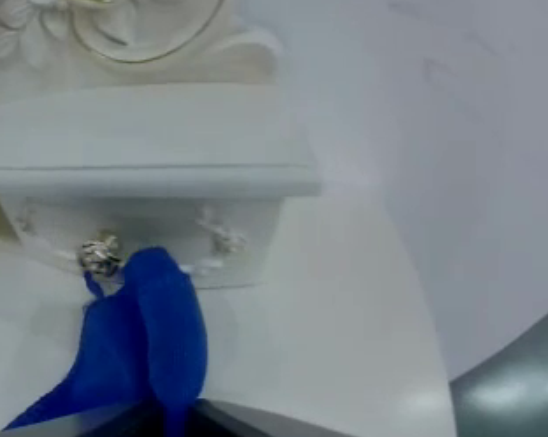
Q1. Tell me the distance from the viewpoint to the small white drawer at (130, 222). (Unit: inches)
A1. 4.5 inches

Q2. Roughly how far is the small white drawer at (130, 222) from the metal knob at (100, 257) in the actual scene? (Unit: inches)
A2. 1.1 inches

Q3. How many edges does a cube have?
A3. Twelve

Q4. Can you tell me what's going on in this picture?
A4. A close-up shows ornate white furniture with a shiny decorative knob, and something blue reaching up to it from the bottom of the view.

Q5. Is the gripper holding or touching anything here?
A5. It seems to be at the shiny knob

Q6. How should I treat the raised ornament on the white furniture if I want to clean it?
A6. Dust it gently with a soft, dry cloth so the raised details don't chip.

